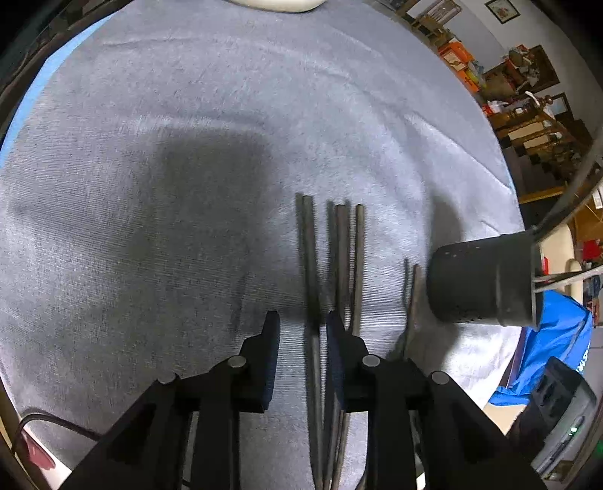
Looking through the camera, the grey-blue cloth seen at (150,112) is about ten centimetres away.
The distance from the camera to pixel (443,342) is seventeen centimetres.
The photo places pixel (198,392) at a depth of six centimetres.
Comparing pixel (296,97) with pixel (186,112), the object at greater depth is pixel (296,97).
In camera coordinates, pixel (365,107) has a depth of sixteen centimetres.
